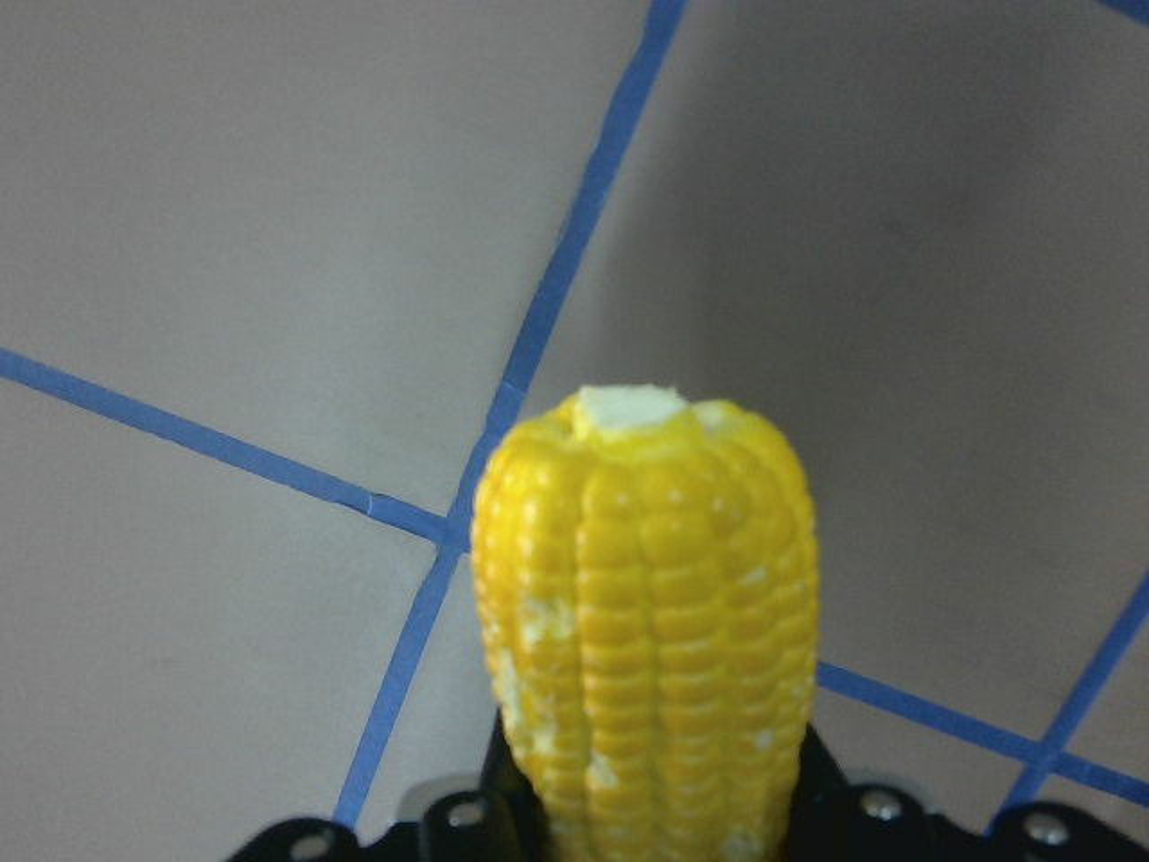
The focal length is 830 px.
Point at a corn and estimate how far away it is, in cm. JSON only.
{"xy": [643, 548], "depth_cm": 10.1}
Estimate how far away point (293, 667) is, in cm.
31.7
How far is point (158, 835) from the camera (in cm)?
33.7
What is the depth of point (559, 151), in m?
0.265
